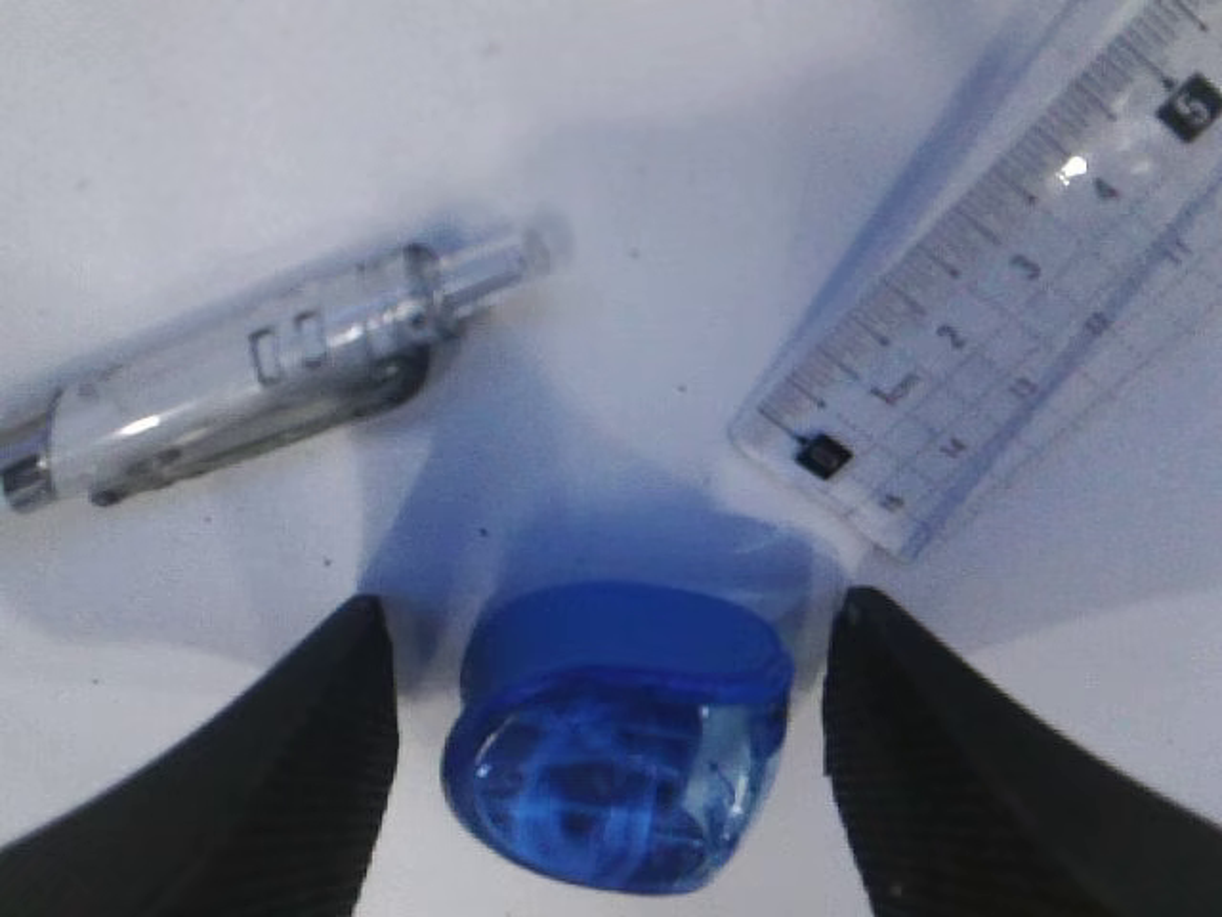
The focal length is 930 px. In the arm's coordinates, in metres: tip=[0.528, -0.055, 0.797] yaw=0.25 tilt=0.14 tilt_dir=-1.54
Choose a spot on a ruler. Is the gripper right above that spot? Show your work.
Ruler: at (1072, 266)
Where the gripper would land: (606, 618)
Gap right in the picture ~ 0.048 m
Gap up in the picture ~ 0.048 m
Picture right, in the arm's axes = (cos(yaw), sin(yaw)) = (cos(0.25), sin(0.25)) = (0.969, 0.247)
Picture up, in the arm's axes = (-sin(yaw), cos(yaw)) = (-0.247, 0.969)
Move = gap right * picture right + gap up * picture up = 0.048 * (0.969, 0.247) + 0.048 * (-0.247, 0.969) = (0.035, 0.058) m
Goal = tip + move = (0.528, -0.055) + (0.035, 0.058) = (0.563, 0.003) m
Length of the move = sqrt(0.035**2 + 0.058**2) = 0.068 m
Lined up (within 0.02 m)? 0.068 >= 0.02, so no
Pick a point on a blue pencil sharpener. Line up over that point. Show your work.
Blue pencil sharpener: at (613, 749)
Where the gripper would land: (606, 618)
Gap right in the picture ~ 0.001 m
Gap up in the picture ~ -0.003 m
Picture right, in the arm's axes = (cos(yaw), sin(yaw)) = (cos(0.25), sin(0.25)) = (0.969, 0.247)
Picture up, in the arm's axes = (-sin(yaw), cos(yaw)) = (-0.247, 0.969)
Move = gap right * picture right + gap up * picture up = 0.001 * (0.969, 0.247) + (-0.003) * (-0.247, 0.969) = (0.002, -0.003) m
Goal = tip + move = (0.528, -0.055) + (0.002, -0.003) = (0.530, -0.058) m
Length of the move = sqrt(0.002**2 + (-0.003)**2) = 0.004 m
Lined up before the move (within 0.02 m)? 0.004 < 0.02, so yes
